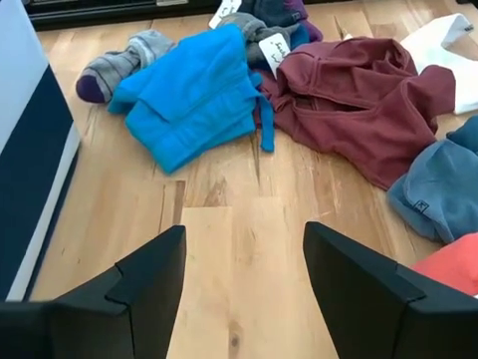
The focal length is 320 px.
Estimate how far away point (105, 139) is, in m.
0.362
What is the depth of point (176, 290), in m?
0.088
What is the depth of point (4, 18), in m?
0.230
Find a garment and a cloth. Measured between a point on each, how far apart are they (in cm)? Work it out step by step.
Garment: pixel (358, 106), depth ~ 29.8 cm
Cloth: pixel (189, 103), depth ~ 31.7 cm
Difference in the image plane ~ 15.8 cm
Depth difference = 31.7 - 29.8 = 1.9 cm
Distance = sqrt(difference in the image plane**2 + depth difference**2) = sqrt(15.8**2 + 1.9**2) = 15.9 cm
